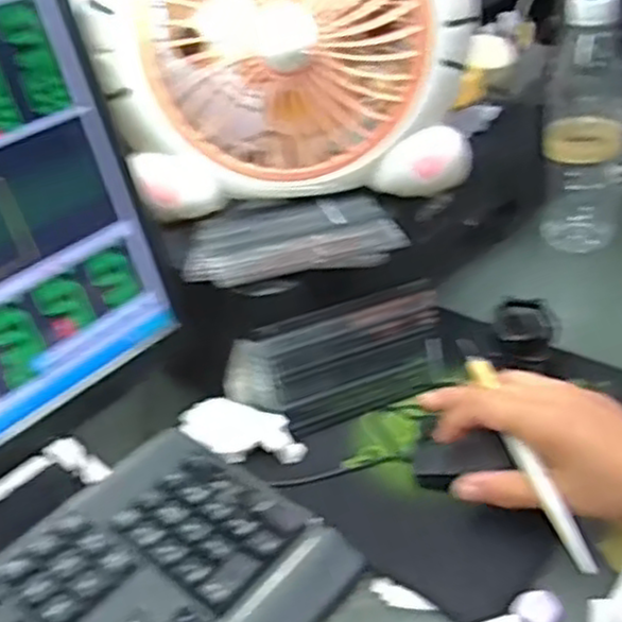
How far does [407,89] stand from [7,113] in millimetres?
258

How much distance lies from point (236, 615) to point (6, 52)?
33.3cm

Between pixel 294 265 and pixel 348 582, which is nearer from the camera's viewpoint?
pixel 348 582

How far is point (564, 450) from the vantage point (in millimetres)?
431

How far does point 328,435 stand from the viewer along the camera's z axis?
0.555 metres

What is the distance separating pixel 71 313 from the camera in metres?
0.492

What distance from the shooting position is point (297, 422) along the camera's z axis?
22.31 inches

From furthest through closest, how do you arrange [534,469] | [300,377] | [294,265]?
[300,377] > [294,265] > [534,469]

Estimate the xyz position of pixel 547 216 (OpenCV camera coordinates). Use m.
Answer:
(0.229, -0.092, 0.743)

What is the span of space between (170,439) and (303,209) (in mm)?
195

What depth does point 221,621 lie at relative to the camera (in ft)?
1.379

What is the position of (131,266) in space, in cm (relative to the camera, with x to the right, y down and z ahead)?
(-11.9, -2.9, 51.6)

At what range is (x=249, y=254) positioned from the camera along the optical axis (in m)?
0.550

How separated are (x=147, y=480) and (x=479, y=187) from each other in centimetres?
44.2

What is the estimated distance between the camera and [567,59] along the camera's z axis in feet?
2.132

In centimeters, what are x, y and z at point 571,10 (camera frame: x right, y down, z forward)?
(21.6, -24.9, 62.9)

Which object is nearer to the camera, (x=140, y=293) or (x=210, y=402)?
(x=140, y=293)

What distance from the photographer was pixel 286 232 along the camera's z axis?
0.559m

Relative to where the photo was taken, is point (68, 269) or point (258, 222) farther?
point (258, 222)

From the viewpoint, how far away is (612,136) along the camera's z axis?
0.676 m

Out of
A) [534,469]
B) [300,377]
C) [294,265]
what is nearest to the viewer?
[534,469]

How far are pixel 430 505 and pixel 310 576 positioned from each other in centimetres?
9.1

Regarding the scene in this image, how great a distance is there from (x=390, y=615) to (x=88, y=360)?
24.0 centimetres
